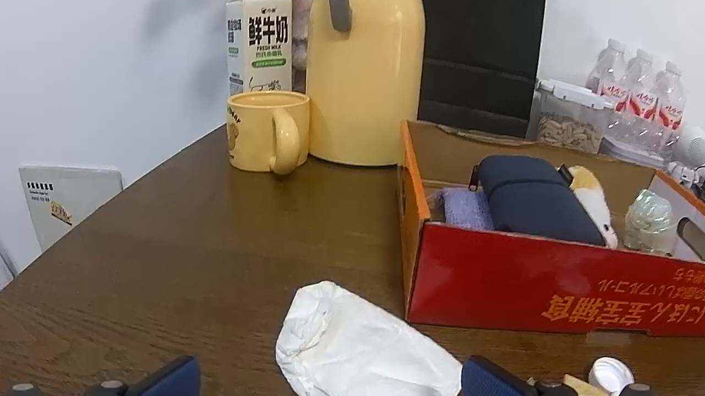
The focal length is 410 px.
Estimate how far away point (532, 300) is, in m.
0.224
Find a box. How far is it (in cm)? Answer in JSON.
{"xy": [259, 9], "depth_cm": 46.0}
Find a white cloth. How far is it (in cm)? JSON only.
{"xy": [354, 361], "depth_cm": 20.7}
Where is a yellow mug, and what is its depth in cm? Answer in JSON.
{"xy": [268, 123], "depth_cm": 40.6}
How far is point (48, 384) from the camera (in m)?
0.186
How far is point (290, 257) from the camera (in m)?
0.304
